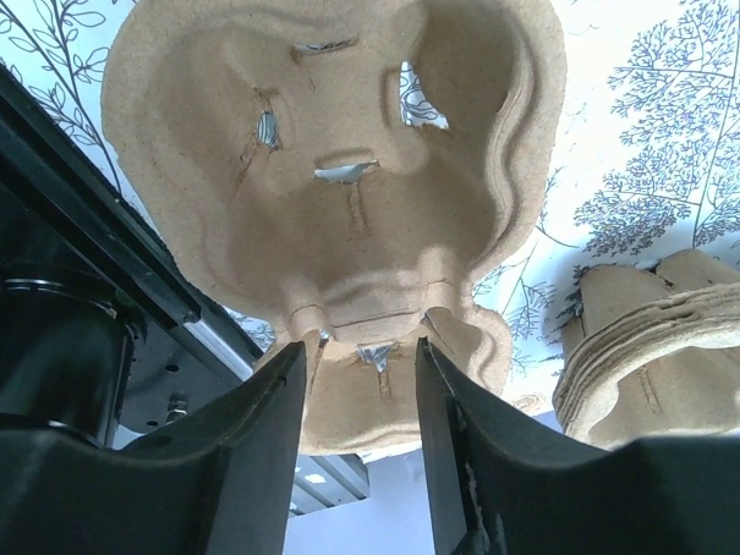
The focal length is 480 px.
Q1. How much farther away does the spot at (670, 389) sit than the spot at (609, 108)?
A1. Approximately 80 millimetres.

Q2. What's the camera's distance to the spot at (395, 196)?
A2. Approximately 156 millimetres.

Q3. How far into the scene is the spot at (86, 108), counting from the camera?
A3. Approximately 139 millimetres.

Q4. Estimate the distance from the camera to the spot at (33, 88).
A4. Approximately 133 millimetres.

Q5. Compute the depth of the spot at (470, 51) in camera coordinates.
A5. Approximately 111 millimetres.

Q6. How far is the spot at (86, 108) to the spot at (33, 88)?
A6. Approximately 13 millimetres.

